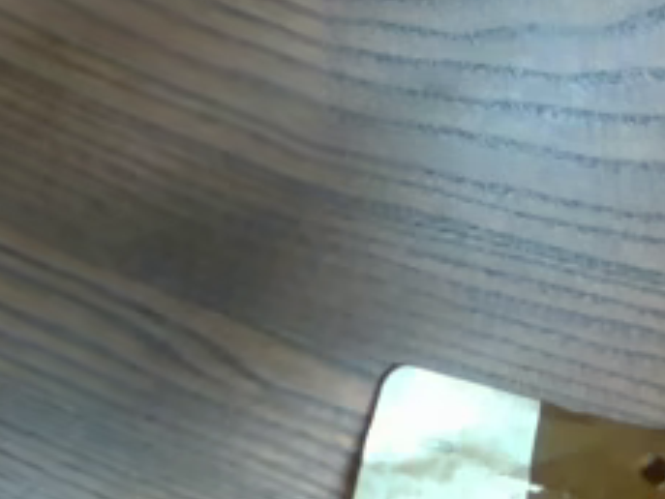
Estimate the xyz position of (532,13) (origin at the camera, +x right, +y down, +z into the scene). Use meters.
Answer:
(0.052, -0.061, 0.241)

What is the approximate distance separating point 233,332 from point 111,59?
3.08 inches

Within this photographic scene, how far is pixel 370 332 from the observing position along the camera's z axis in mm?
256

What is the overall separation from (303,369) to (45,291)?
0.07 m

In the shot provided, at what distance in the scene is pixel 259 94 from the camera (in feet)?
0.79

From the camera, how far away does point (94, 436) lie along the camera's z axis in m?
0.26

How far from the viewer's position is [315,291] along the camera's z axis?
0.25 m

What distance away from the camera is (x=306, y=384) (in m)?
0.26

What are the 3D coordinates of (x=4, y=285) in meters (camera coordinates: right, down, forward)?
(-0.086, 0.009, 0.249)

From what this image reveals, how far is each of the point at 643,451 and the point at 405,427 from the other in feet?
0.22

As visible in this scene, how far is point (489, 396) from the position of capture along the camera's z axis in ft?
0.85

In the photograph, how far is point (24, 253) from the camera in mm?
247

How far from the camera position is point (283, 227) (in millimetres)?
249

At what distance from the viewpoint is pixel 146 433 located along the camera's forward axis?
0.849 ft

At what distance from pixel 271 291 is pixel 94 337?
4.9 centimetres

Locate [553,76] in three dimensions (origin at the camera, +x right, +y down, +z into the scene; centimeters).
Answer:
(5.8, -4.5, 24.4)

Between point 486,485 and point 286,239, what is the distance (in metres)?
0.09

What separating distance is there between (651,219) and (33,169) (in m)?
0.16
